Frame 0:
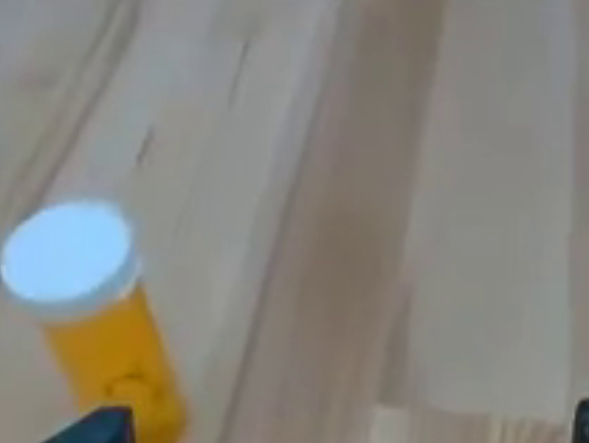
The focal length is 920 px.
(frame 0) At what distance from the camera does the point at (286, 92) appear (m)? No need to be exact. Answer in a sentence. It's roughly 0.31m from the lens.
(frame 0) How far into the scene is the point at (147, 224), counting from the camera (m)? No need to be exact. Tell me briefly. Maybe 0.27m.
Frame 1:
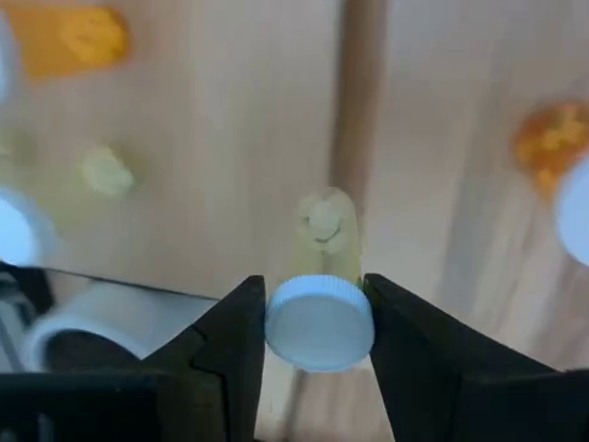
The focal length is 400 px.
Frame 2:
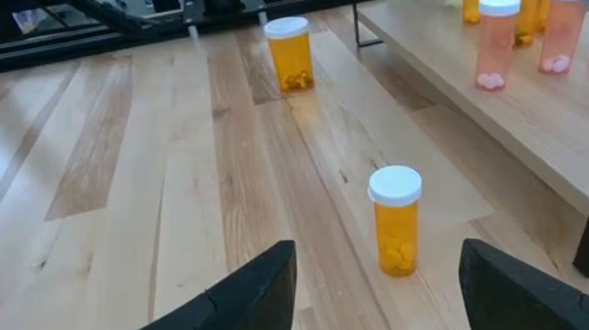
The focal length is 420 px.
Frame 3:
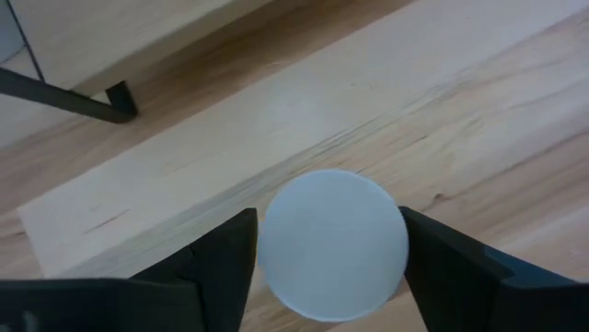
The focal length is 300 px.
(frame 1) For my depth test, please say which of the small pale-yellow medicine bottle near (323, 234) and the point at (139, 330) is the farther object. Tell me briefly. the point at (139, 330)
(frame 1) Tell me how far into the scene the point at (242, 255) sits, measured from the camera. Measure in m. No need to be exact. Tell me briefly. About 0.19m from the camera.
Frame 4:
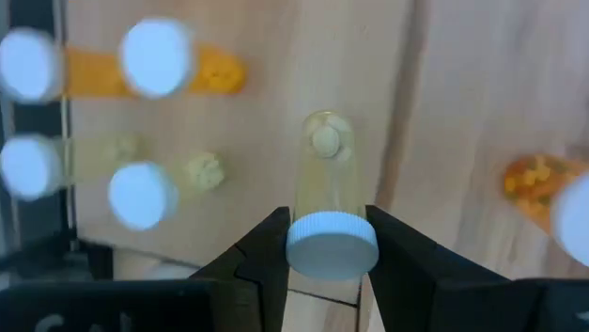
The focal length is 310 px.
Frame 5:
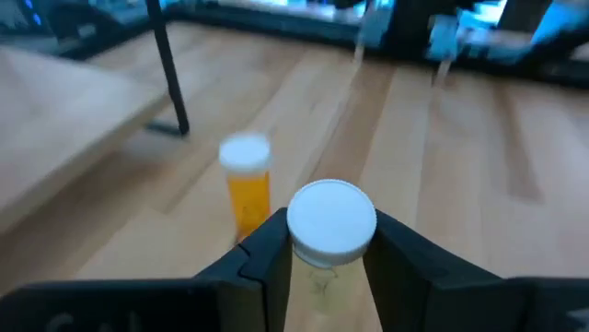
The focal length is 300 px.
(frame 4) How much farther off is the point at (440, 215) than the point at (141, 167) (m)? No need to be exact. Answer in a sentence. That's about 0.09m.
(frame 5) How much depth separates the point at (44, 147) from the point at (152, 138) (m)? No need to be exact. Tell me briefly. Just about 0.08m.
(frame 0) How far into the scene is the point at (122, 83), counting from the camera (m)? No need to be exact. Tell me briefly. Somewhere near 0.32m.
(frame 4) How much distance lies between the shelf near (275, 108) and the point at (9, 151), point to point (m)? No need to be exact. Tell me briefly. Roughly 0.12m in a straight line.
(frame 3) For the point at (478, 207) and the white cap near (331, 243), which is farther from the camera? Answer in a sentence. The point at (478, 207) lies farther out.
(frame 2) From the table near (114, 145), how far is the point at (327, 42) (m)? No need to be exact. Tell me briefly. About 0.29m apart.
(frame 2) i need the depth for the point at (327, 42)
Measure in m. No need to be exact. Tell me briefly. Around 0.57m.
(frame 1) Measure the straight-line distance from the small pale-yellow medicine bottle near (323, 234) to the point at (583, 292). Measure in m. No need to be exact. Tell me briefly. Somewhere around 0.16m.
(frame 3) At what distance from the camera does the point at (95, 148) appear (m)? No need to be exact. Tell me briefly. Maybe 0.17m.
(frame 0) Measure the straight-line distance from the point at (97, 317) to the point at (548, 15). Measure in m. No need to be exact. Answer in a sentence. That's roughly 0.21m.
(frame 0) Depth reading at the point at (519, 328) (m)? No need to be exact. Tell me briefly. Around 0.23m.
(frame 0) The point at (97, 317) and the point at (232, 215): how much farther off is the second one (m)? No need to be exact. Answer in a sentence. It's 0.09m deeper.
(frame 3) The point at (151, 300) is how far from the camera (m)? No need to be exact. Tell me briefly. Somewhere near 0.04m.
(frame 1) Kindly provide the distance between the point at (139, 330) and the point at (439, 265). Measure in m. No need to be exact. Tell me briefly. ~0.16m
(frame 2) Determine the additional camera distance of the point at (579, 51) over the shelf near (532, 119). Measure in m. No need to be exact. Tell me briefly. Something like 0.07m.
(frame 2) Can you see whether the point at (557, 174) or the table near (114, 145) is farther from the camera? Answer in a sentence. The more distant is the table near (114, 145).
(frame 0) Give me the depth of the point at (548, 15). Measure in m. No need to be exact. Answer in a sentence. The camera is 0.32m from the point at (548, 15).
